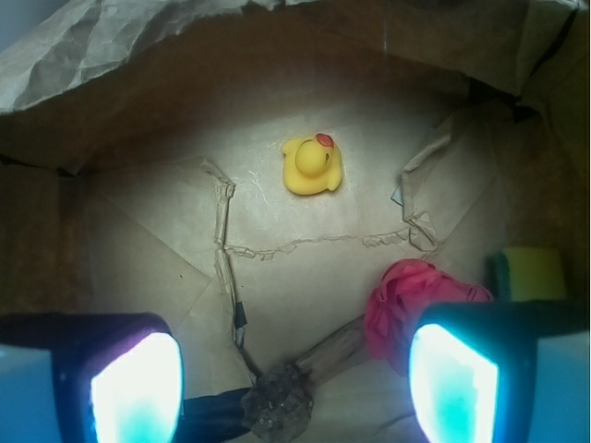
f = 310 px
* **the duck at (312, 168) width estimate (mm):** 31
* **depth reading for the duck at (312, 168) (mm):** 154
